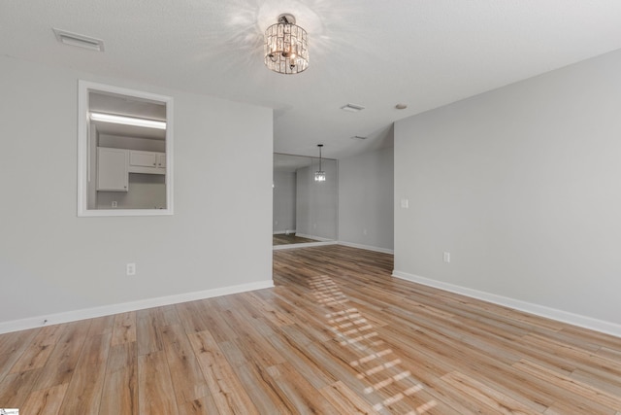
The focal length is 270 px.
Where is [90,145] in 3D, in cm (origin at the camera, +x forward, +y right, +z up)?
(297, -239, 67)

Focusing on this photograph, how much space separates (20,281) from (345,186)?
6.40m

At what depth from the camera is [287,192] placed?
7.40 metres

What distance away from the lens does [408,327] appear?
8.23 ft

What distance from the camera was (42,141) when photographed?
102 inches

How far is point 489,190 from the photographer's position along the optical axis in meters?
3.24

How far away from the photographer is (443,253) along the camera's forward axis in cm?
370

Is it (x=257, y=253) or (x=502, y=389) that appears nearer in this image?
(x=502, y=389)

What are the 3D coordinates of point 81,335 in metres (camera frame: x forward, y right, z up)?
(2.35, -1.97, -1.10)

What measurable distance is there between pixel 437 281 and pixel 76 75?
4777 millimetres

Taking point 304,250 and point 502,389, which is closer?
point 502,389

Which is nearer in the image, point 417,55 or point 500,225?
point 417,55

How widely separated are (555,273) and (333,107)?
3.11 meters

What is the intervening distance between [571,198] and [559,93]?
104cm

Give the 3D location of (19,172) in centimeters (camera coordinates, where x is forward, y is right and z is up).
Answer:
(250, -266, 32)

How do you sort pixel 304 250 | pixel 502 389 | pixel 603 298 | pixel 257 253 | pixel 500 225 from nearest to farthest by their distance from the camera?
pixel 502 389
pixel 603 298
pixel 500 225
pixel 257 253
pixel 304 250

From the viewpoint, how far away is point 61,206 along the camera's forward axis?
265cm

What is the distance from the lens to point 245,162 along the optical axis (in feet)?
11.9

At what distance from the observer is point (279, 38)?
188cm

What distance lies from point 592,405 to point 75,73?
474 cm

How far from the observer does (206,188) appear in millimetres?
3369

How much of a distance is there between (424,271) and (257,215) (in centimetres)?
250

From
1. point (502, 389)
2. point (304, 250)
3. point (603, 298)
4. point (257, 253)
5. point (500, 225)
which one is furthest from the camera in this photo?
point (304, 250)
